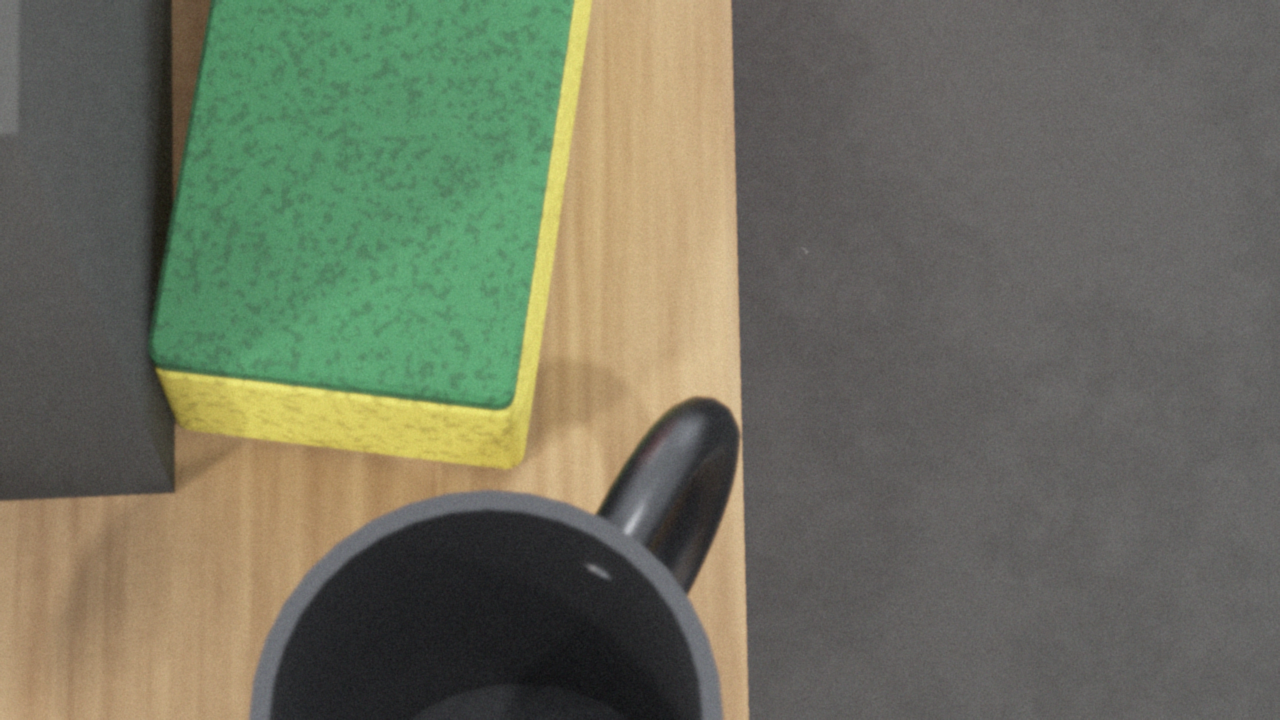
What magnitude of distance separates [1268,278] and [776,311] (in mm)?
193

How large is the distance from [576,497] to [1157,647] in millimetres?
832

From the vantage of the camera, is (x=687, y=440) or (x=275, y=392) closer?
(x=687, y=440)

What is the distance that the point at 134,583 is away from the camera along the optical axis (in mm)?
695

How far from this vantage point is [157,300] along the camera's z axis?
0.670 metres

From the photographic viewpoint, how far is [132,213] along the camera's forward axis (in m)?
0.658

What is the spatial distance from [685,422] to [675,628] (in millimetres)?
37

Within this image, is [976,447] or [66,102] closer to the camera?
[66,102]

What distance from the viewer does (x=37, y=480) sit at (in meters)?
0.689

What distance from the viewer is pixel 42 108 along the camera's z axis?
56.3cm

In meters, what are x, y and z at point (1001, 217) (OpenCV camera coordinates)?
(0.143, -0.056, 1.556)

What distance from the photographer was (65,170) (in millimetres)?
583

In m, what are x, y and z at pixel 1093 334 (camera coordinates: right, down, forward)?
(0.177, -0.010, 1.540)

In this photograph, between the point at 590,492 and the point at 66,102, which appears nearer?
the point at 66,102

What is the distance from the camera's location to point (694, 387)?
27.75 inches

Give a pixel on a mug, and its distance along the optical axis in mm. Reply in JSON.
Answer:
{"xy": [518, 600], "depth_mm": 631}

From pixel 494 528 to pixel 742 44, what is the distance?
1003 mm

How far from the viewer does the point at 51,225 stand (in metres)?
0.573
